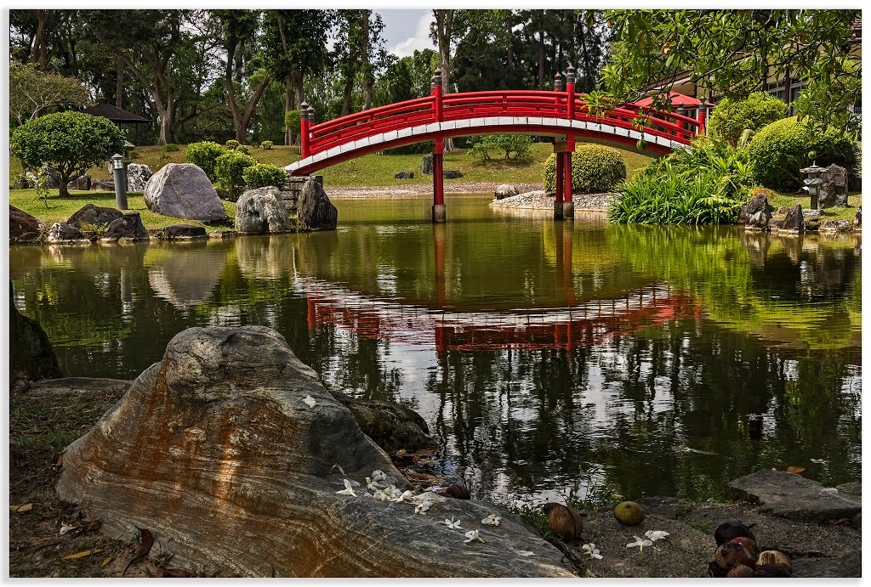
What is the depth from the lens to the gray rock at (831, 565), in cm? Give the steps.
Edges: (794, 563), (861, 563)
Real size parallel to the image plane ≈ 26.3 cm
Size in the image = 861 - 794 = 67 px
Focal length ≈ 880 px
Distance from the camera = focal length × real size / size in the image = 880 × 26.3 / 67 = 345.4 cm
